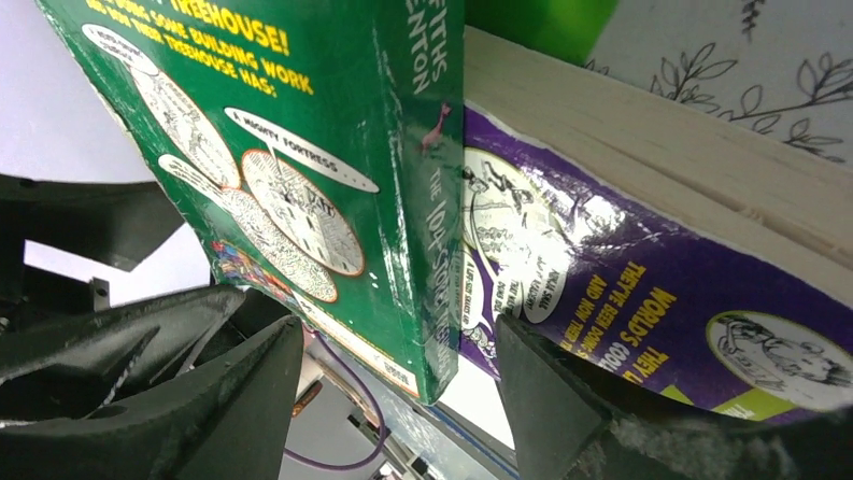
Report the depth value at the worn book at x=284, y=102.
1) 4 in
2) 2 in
1
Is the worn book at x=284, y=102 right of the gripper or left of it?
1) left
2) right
1
